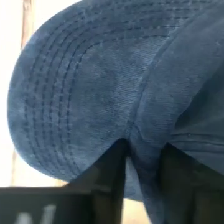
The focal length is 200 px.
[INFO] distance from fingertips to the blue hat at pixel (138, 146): 1.7 cm
